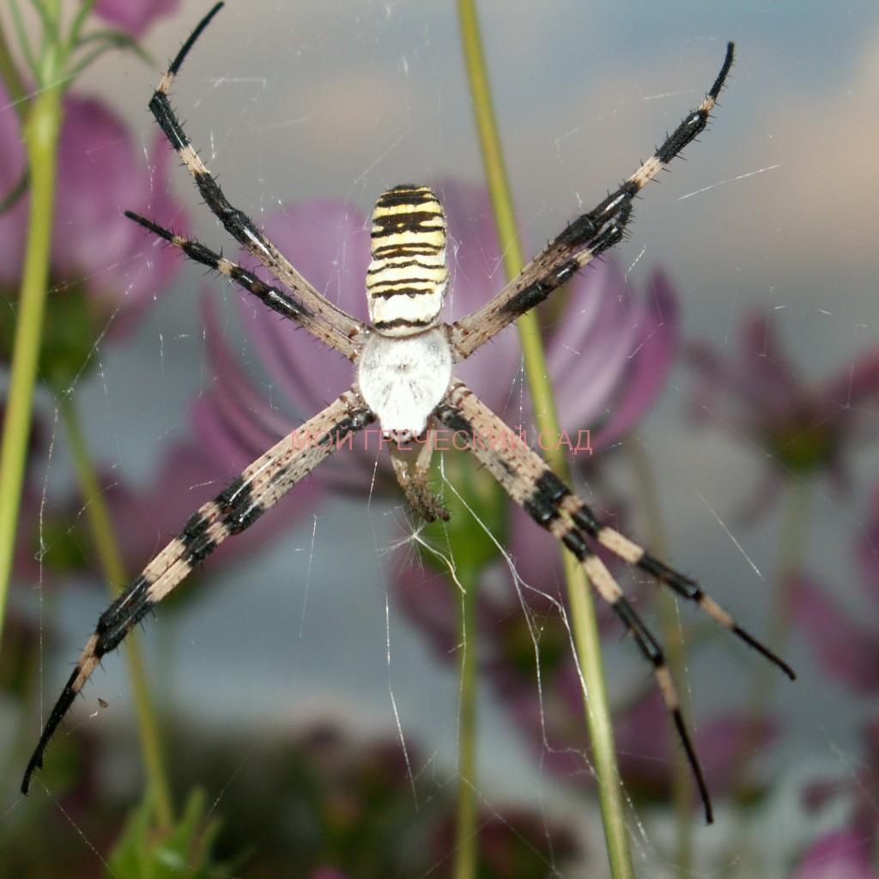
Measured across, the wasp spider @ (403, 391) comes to 4.6 cm.
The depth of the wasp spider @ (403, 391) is 7.6 cm.
